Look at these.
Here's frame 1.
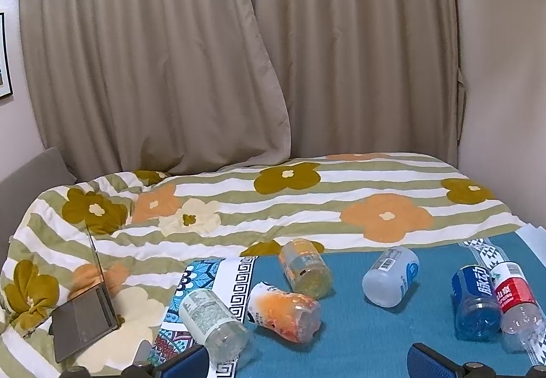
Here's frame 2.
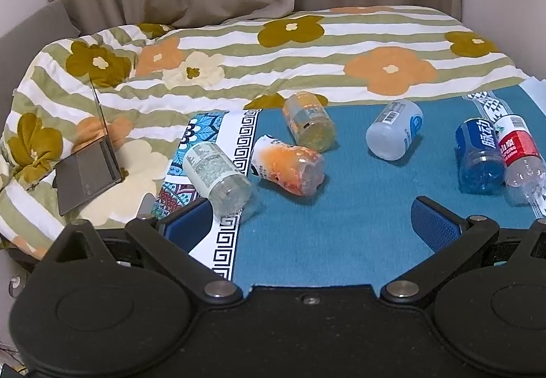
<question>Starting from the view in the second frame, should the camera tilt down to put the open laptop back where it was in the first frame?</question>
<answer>No</answer>
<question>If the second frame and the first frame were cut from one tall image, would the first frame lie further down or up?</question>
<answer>Up</answer>
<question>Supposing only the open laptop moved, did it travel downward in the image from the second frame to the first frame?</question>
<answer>Yes</answer>
